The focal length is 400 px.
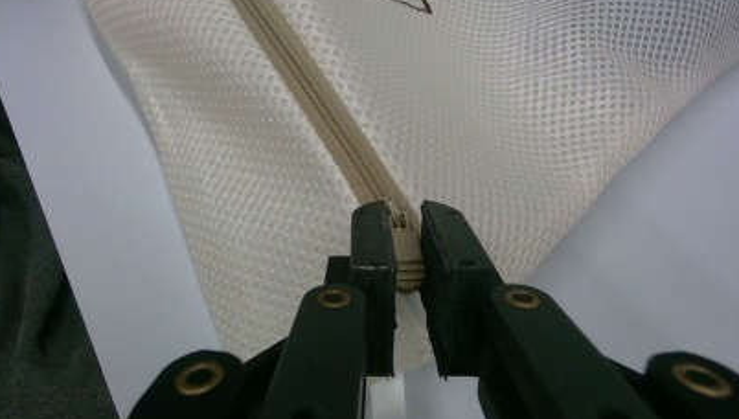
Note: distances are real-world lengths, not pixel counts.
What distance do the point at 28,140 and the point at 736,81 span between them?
14.26 inches

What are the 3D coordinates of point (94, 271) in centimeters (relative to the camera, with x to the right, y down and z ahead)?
(-10.6, 2.4, 15.3)

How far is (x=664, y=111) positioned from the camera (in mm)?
193

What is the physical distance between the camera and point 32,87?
0.191 metres

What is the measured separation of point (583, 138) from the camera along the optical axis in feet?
0.587

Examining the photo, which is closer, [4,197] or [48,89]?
[48,89]

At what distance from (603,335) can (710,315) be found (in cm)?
4.7

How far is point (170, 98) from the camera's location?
0.164 meters

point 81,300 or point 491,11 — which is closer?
point 81,300

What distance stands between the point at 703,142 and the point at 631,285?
9.7 cm

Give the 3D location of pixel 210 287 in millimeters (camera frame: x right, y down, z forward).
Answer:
(-56, 27, 140)

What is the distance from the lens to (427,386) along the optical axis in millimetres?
142

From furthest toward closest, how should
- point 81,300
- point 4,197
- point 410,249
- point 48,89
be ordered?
point 4,197 > point 48,89 > point 81,300 > point 410,249

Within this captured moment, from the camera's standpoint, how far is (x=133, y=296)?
0.149 metres

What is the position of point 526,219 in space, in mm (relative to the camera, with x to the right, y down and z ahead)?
(60, 4, 152)

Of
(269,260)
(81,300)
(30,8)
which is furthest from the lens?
(30,8)

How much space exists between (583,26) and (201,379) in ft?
0.746

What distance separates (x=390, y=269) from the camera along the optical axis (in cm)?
7.6

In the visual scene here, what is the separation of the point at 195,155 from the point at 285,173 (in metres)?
0.050

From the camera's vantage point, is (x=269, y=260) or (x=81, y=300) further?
(x=81, y=300)

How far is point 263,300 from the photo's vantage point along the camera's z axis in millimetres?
122

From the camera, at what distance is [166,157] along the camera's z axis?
6.42 inches

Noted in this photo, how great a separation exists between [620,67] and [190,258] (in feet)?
0.708
